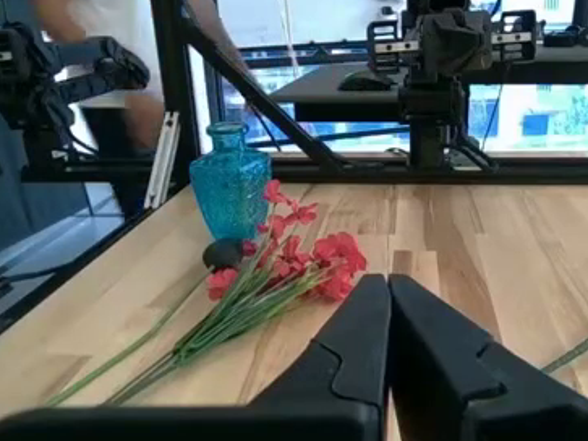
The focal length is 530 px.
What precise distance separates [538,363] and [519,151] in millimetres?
523

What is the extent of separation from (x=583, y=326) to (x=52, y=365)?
1.336ft

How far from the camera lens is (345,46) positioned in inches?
122.12

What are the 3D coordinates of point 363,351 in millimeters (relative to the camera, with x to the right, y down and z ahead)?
(10, 18, 71)

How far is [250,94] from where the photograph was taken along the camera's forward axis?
2.453ft

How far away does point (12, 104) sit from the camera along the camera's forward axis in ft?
2.70

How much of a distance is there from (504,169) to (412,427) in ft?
2.35

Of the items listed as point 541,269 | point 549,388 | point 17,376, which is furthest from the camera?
point 541,269

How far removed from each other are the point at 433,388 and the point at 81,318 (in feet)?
1.48

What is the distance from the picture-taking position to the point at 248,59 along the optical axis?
3.15 m

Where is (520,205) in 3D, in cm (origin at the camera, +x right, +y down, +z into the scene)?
(29.0, -1.9, 64.6)

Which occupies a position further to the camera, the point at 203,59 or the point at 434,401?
the point at 203,59

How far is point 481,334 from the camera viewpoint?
75mm

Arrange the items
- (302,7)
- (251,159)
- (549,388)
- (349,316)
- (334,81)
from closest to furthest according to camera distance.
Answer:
(549,388) < (349,316) < (251,159) < (334,81) < (302,7)

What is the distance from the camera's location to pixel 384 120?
1090 millimetres

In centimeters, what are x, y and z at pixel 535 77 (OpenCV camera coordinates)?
(47.7, -28.3, 98.9)

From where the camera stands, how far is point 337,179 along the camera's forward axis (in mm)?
770

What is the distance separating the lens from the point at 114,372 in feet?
1.30

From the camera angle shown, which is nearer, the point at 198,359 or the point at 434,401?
the point at 434,401

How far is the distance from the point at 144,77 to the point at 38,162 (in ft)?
0.85

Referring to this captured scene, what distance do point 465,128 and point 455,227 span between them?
0.24 m

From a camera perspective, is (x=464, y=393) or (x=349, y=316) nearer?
(x=464, y=393)

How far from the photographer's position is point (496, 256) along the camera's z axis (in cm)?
51.9
